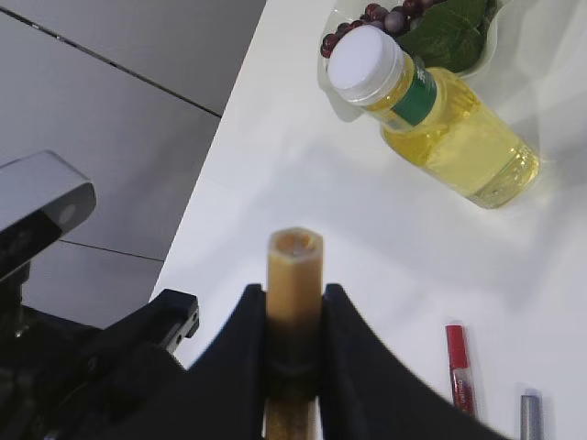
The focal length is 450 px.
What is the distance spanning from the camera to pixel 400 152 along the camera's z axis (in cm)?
30.5

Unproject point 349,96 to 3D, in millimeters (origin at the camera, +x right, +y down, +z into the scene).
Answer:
(31, -61, 259)

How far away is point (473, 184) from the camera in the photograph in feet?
1.096

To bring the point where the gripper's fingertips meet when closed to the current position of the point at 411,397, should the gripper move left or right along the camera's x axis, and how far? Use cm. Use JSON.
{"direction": "right", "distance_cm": 1.9}

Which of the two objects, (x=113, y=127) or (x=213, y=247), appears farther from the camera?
(x=113, y=127)

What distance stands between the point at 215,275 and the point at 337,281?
0.745ft

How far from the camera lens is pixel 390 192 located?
461mm

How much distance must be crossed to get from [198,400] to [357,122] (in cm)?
47.4

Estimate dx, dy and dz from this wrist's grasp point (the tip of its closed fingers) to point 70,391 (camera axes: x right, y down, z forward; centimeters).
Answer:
(-9.2, 5.3, 6.7)

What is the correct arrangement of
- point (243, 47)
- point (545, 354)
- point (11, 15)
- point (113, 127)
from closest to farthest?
1. point (545, 354)
2. point (11, 15)
3. point (113, 127)
4. point (243, 47)

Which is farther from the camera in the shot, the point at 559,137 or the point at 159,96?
the point at 159,96

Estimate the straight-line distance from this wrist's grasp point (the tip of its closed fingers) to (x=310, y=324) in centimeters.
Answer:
2.2

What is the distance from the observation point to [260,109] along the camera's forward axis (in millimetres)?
672

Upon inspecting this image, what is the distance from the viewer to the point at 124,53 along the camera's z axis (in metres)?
0.989

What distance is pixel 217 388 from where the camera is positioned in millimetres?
73

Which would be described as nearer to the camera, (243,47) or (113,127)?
(113,127)

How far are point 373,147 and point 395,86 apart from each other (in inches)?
9.45

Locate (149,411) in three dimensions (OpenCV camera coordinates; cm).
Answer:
(-2.1, 3.1, 6.6)

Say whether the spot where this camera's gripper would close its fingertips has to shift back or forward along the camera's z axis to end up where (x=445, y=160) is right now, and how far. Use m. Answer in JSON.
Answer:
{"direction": "forward", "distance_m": 0.180}

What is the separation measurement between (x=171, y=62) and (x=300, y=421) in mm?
1062

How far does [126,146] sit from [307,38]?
60.4 centimetres

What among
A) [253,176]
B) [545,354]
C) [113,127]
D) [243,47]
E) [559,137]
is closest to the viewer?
[545,354]

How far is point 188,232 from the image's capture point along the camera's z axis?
2.372ft

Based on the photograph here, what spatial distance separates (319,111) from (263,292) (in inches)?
19.02

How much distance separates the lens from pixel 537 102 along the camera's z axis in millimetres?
379

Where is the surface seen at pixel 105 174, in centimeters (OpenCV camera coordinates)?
(-44.3, -6.6, 105.8)

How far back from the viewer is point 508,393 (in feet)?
1.095
